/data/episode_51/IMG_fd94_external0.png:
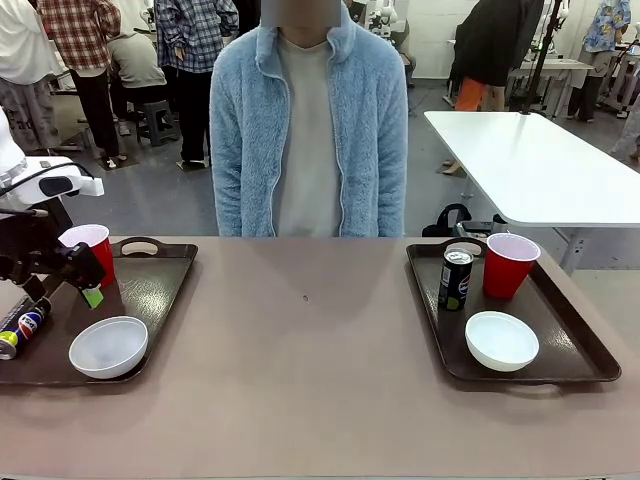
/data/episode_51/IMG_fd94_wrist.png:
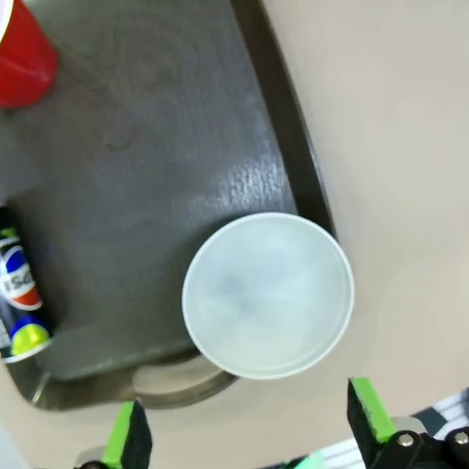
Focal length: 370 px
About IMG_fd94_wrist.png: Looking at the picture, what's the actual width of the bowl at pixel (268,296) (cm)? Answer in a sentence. The true width of the bowl at pixel (268,296) is 12.5 cm.
